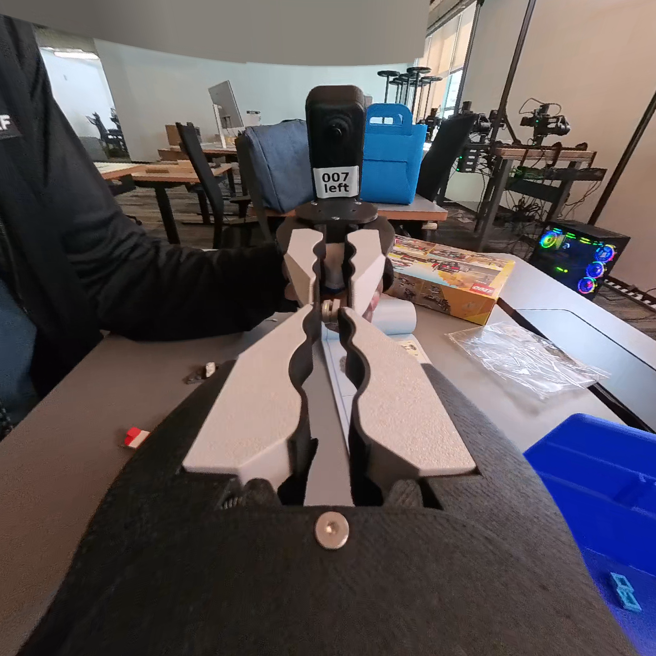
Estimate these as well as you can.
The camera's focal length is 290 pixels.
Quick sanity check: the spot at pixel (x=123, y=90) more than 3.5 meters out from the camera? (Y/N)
Y.
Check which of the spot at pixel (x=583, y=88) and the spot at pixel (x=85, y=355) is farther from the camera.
spot at pixel (x=583, y=88)
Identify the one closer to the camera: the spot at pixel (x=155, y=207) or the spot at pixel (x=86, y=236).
spot at pixel (x=86, y=236)
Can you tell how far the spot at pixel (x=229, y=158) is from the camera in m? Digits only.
3.86
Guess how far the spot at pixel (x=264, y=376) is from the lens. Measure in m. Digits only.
0.09
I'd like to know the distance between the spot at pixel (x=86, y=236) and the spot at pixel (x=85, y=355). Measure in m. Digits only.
0.14
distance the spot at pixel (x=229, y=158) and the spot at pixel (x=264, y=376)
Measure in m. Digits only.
4.57
